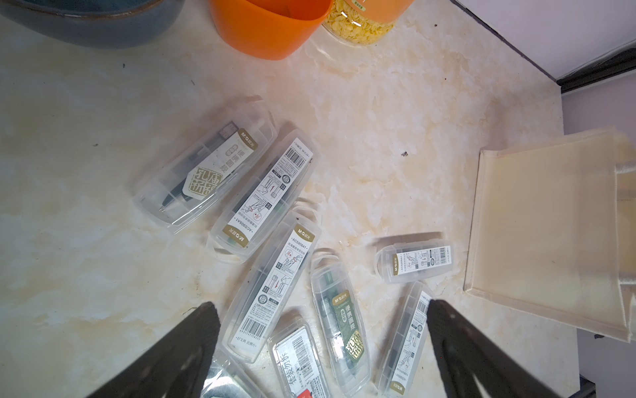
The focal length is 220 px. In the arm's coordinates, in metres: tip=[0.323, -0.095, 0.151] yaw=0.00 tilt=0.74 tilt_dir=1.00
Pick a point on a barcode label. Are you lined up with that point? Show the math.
Barcode label: pixel (292, 155)
Going straight down, the gripper lands at: (261, 267)
Error right in the picture ≈ 0.026 m
Error up in the picture ≈ 0.101 m
Picture right, in the arm's axes = (cos(yaw), sin(yaw)) = (cos(0.00), sin(0.00)) = (1.000, 0.000)
Picture up, in the arm's axes = (-sin(yaw), cos(yaw)) = (0.000, 1.000)
Move = error right · picture right + error up · picture up = 0.026 · (1.000, 0.000) + 0.101 · (0.000, 1.000) = (0.026, 0.101) m
Target = tip + move = (0.323, -0.095) + (0.026, 0.101) = (0.349, 0.006) m
Length of the move = √(0.026² + 0.101²) = 0.104 m
Lined up (within 0.02 m)? 0.104 ≥ 0.02, so no
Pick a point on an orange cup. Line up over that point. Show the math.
Orange cup: pixel (266, 28)
Going straight down, the gripper lands at: (261, 267)
Error right in the picture ≈ -0.013 m (as if seen from straight overhead; perspective puts the point's pixel right of the landing spot)
Error up in the picture ≈ 0.182 m
Picture right, in the arm's axes = (cos(yaw), sin(yaw)) = (cos(0.00), sin(0.00)) = (1.000, 0.000)
Picture up, in the arm's axes = (-sin(yaw), cos(yaw)) = (0.000, 1.000)
Move = error right · picture right + error up · picture up = -0.013 · (1.000, 0.000) + 0.182 · (0.000, 1.000) = (-0.013, 0.182) m
Target = tip + move = (0.323, -0.095) + (-0.013, 0.182) = (0.310, 0.087) m
Length of the move = √((-0.013)² + 0.182²) = 0.182 m
Lined up before the move (within 0.02 m)? 0.182 ≥ 0.02, so no
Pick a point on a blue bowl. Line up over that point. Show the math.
Blue bowl: pixel (104, 24)
Going straight down, the gripper lands at: (261, 267)
Error right in the picture ≈ -0.108 m
Error up in the picture ≈ 0.148 m
Picture right, in the arm's axes = (cos(yaw), sin(yaw)) = (cos(0.00), sin(0.00)) = (1.000, 0.000)
Picture up, in the arm's axes = (-sin(yaw), cos(yaw)) = (0.000, 1.000)
Move = error right · picture right + error up · picture up = -0.108 · (1.000, 0.000) + 0.148 · (0.000, 1.000) = (-0.108, 0.148) m
Target = tip + move = (0.323, -0.095) + (-0.108, 0.148) = (0.215, 0.053) m
Length of the move = √((-0.108)² + 0.148²) = 0.183 m
Lined up before the move (within 0.02 m)? 0.183 ≥ 0.02, so no
